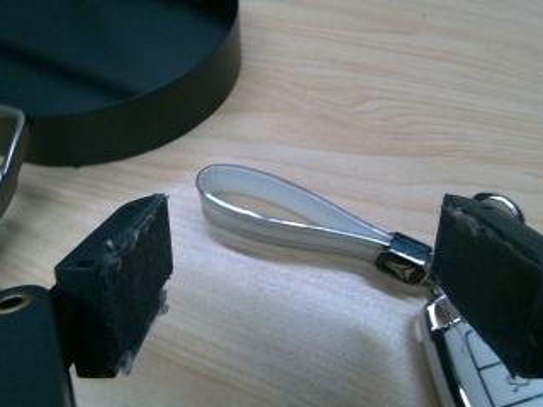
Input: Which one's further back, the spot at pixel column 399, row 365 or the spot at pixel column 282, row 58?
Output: The spot at pixel column 282, row 58
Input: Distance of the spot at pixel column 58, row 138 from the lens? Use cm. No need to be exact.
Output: 15 cm
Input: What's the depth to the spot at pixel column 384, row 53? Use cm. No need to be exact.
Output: 21 cm
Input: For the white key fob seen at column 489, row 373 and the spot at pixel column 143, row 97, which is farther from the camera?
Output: The spot at pixel column 143, row 97
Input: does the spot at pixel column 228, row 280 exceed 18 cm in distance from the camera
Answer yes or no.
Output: No
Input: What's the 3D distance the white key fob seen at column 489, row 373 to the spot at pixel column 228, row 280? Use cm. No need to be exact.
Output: 9 cm
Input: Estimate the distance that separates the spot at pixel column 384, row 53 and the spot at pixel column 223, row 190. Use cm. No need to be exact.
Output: 13 cm
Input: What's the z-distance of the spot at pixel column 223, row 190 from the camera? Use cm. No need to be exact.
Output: 16 cm
